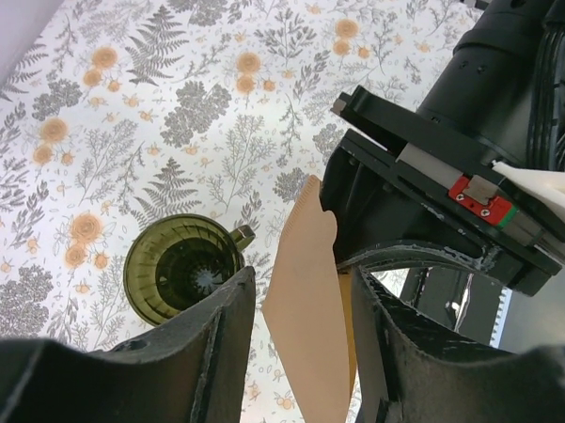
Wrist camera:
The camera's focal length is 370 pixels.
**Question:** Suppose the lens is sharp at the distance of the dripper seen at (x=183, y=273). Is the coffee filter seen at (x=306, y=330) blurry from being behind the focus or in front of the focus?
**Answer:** in front of the focus

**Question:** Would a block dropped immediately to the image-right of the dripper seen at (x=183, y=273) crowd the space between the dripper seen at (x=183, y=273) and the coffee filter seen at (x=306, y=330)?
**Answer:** yes

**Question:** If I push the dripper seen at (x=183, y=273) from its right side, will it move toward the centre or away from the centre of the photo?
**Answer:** away from the centre

